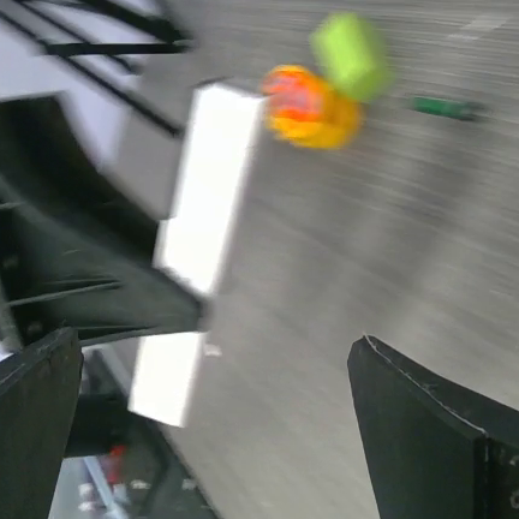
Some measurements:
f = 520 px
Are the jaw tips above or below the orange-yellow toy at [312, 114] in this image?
In the image, the jaw tips are below the orange-yellow toy at [312, 114].
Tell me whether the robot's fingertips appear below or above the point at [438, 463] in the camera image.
The robot's fingertips appear above the point at [438, 463] in the camera image.
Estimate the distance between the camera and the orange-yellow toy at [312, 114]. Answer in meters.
Around 0.330 m.
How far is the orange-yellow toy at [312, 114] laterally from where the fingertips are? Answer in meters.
0.058 m right, more or less.
